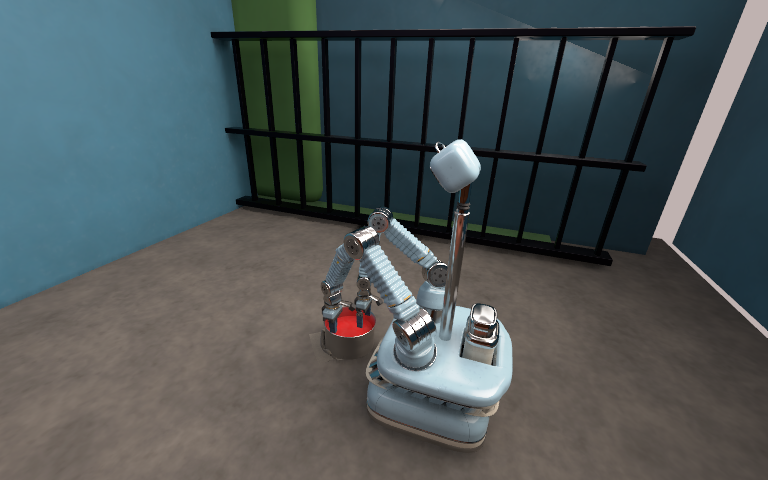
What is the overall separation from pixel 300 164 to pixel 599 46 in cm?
265.2

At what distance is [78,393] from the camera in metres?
1.460

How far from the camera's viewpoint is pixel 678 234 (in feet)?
10.398

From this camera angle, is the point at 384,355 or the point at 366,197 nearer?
the point at 384,355

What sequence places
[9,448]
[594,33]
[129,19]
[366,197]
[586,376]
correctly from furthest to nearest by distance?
[366,197], [129,19], [594,33], [586,376], [9,448]

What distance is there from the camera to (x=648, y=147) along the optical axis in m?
2.683

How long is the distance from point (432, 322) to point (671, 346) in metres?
1.686

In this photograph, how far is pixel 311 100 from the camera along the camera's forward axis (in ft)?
10.983

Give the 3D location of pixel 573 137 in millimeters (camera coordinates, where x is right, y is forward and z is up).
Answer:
(1598, 2824, 864)

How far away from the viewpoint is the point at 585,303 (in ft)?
7.371

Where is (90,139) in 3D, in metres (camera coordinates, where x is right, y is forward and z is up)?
(-1.975, 2.253, 0.676)

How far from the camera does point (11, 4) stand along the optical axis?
180.3 centimetres

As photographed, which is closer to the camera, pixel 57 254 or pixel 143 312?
pixel 143 312

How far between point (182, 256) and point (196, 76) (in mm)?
1591

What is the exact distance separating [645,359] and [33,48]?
3814 millimetres

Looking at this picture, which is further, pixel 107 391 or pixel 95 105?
pixel 95 105

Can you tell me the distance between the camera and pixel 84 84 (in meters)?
2.171

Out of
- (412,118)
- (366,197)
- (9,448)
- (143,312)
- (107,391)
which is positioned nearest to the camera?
(9,448)

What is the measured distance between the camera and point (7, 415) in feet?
4.439

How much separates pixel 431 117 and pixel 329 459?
2.798 metres

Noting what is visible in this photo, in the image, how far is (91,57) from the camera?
218.2cm

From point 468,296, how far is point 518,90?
5.983ft

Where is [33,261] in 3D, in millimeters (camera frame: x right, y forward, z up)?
(-2170, 2073, -133)
